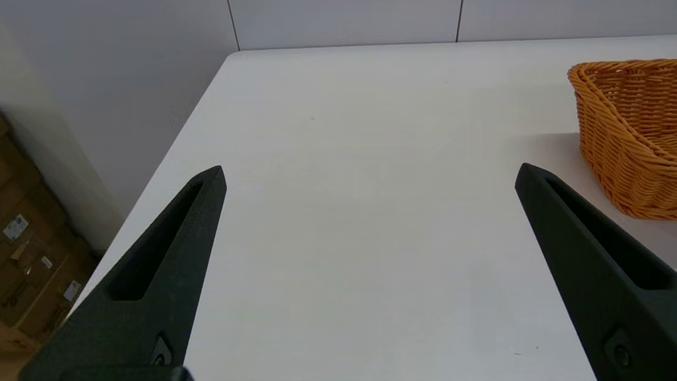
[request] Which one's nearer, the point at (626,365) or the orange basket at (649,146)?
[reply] The point at (626,365)
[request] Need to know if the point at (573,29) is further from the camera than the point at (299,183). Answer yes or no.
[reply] Yes
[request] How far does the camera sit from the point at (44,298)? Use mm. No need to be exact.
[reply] Roughly 993 millimeters
